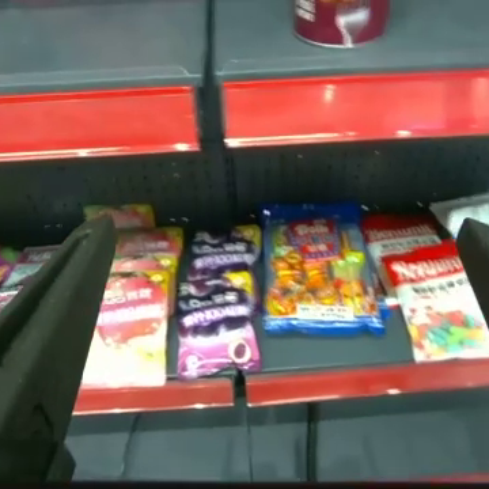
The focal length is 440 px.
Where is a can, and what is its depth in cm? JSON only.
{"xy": [333, 22], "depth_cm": 29.1}
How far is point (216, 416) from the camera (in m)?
0.94
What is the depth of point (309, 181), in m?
0.72
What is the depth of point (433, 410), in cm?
96.6
